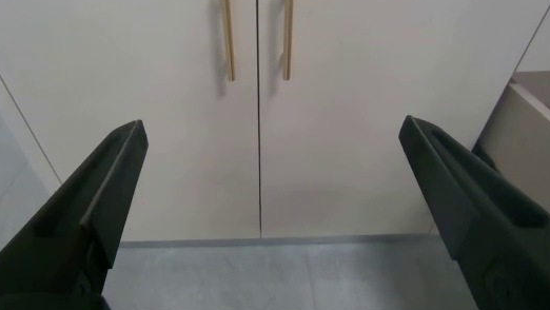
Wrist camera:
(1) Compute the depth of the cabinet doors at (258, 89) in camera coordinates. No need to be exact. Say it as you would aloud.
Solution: five hundred twenty-three millimetres
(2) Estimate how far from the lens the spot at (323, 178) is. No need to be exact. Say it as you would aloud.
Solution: six hundred seventy-seven millimetres
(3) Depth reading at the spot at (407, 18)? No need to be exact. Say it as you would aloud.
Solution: four hundred sixty-four millimetres
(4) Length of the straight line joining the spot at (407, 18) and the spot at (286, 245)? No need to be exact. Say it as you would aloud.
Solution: six hundred fifty-three millimetres
